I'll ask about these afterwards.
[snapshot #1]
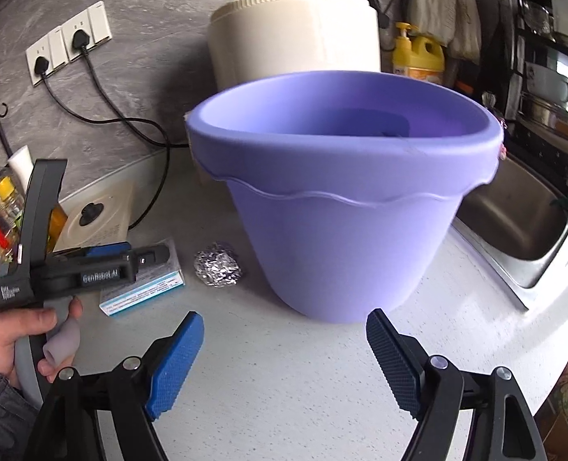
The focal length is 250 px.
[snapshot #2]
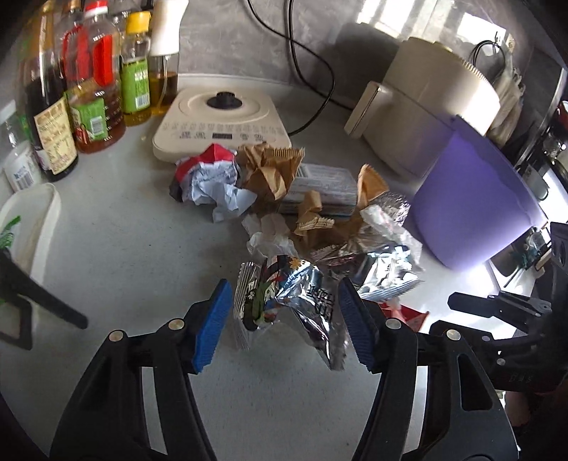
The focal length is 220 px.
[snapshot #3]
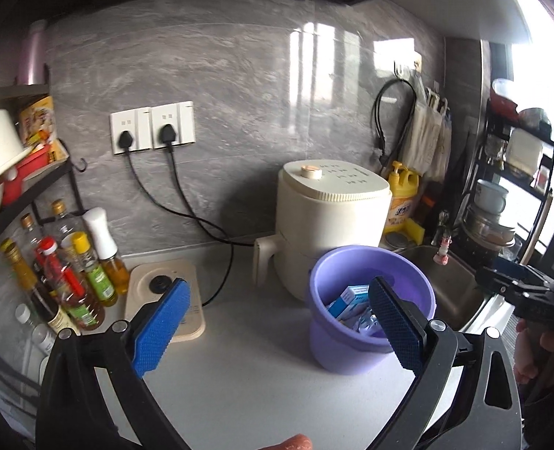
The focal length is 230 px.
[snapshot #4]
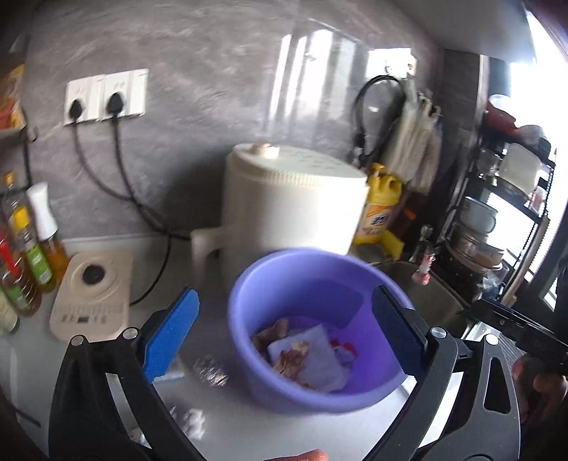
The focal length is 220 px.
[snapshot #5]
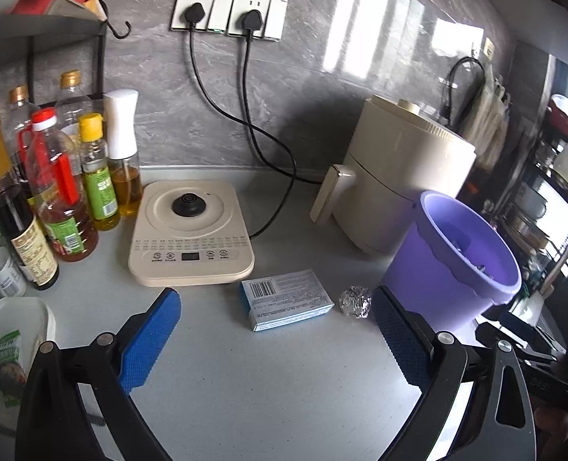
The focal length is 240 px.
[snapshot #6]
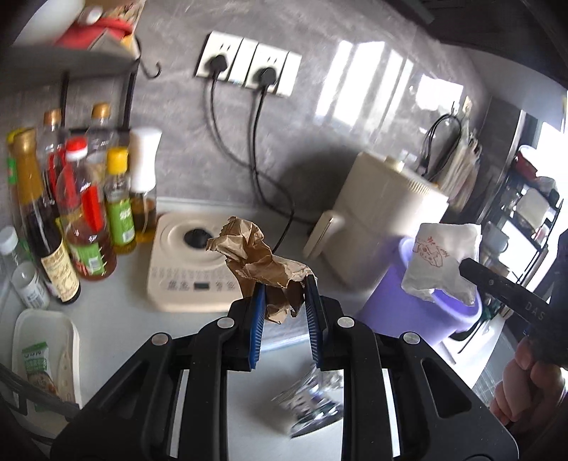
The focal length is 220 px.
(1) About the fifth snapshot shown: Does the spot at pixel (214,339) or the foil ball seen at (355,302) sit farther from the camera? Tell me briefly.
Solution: The foil ball seen at (355,302), it's more distant.
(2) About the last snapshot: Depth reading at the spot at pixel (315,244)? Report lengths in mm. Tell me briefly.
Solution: It's 417 mm away.
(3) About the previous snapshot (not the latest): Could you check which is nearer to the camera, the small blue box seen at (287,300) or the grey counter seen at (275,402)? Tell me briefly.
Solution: The grey counter is closer to the camera.
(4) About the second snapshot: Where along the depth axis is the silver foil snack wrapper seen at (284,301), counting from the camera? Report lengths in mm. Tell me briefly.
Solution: Depth: 121 mm.
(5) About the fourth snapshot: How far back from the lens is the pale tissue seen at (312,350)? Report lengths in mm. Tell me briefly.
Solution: Close to 225 mm.
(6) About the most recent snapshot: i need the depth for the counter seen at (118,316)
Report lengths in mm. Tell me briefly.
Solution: The camera is 225 mm from the counter seen at (118,316).
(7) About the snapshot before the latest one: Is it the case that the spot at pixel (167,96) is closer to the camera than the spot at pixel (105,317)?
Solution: nope
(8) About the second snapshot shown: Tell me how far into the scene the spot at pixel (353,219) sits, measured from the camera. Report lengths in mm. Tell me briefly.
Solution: Its depth is about 169 mm.
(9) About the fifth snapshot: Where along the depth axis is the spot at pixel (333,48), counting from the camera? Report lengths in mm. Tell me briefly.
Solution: About 340 mm from the camera.
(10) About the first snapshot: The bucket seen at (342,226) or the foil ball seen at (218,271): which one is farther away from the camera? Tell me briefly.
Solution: The foil ball lies farther out.
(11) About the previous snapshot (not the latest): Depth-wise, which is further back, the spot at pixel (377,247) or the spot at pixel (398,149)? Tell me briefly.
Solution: the spot at pixel (377,247)
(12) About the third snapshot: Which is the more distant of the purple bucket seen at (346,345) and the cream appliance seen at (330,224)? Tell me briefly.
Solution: Probably the cream appliance.
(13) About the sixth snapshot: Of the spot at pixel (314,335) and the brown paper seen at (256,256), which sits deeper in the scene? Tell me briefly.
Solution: The brown paper seen at (256,256) is the more distant one.
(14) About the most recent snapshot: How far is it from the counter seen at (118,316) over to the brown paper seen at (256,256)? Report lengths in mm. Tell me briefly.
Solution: My estimate is 264 mm.
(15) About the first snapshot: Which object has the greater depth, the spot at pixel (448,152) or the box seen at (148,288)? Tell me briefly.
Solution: It's the box seen at (148,288).
